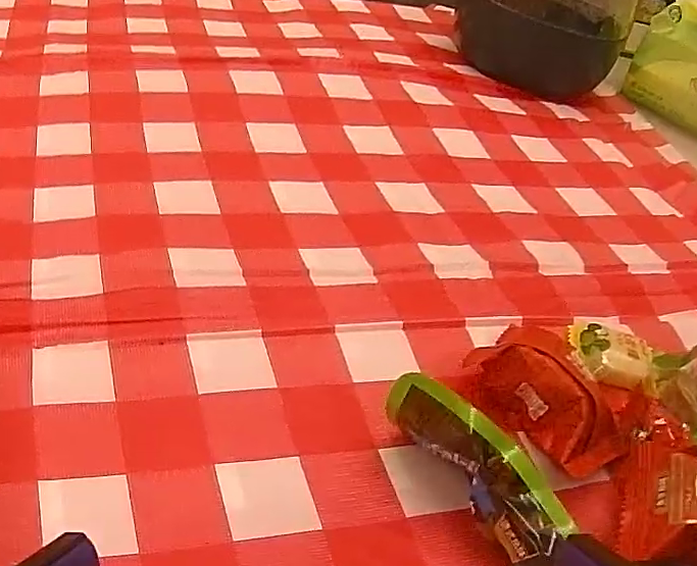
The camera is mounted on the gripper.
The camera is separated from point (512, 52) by 519mm.
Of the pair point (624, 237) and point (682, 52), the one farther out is point (682, 52).
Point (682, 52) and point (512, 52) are 162mm apart.
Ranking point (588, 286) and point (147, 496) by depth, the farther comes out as point (588, 286).
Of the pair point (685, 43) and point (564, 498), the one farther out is point (685, 43).
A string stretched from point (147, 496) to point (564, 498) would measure 142mm.
